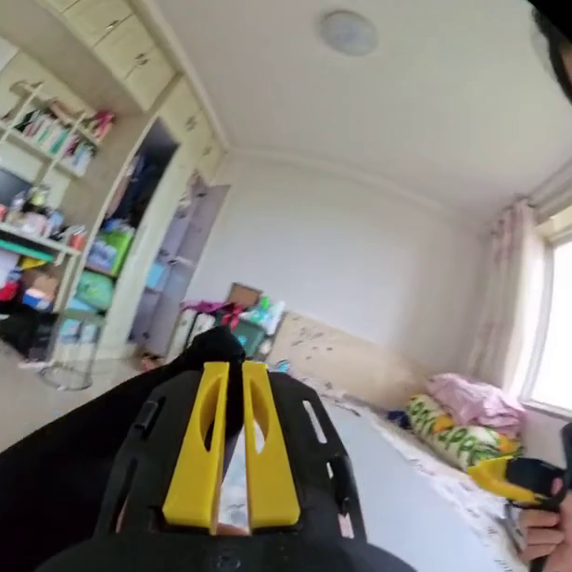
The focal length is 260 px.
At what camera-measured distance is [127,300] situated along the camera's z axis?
8.746 feet

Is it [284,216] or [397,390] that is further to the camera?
[284,216]

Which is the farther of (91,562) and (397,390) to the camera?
(397,390)

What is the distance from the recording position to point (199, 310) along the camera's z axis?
2.827 metres

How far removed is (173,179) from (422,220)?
3.095 m

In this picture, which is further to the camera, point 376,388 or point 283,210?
point 283,210

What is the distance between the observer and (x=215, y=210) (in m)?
3.506

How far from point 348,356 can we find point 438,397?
1089 mm

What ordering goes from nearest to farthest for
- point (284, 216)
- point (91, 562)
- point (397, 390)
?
point (91, 562)
point (397, 390)
point (284, 216)

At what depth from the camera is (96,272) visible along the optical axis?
2147 millimetres

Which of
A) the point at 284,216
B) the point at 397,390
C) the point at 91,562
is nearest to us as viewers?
the point at 91,562

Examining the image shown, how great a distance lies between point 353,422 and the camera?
1680 millimetres

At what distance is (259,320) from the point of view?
2838mm

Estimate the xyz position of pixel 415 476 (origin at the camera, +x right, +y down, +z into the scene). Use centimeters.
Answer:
(74.9, 92.8, 106.7)

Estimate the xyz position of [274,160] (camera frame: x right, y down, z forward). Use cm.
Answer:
(-9.9, -178.2, 361.8)

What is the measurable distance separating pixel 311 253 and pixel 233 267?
3.172 ft

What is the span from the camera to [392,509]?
0.678 metres

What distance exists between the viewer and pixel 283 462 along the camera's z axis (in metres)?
0.064

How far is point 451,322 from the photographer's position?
2.898 metres

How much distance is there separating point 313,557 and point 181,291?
3507 mm

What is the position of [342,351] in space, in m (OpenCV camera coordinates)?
(0.652, 0.713, 2.893)

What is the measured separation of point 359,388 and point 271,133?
132.45 inches

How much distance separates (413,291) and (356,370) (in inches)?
45.95
